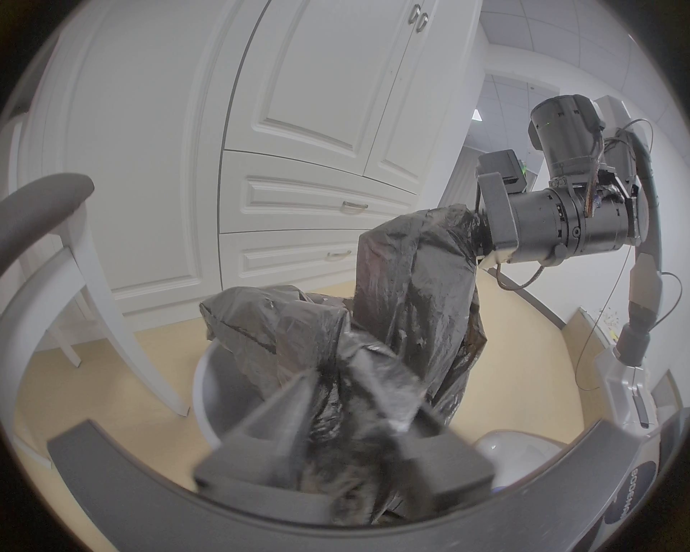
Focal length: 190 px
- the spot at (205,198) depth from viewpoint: 0.309 m
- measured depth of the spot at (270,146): 0.331 m
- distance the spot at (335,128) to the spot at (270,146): 0.175 m
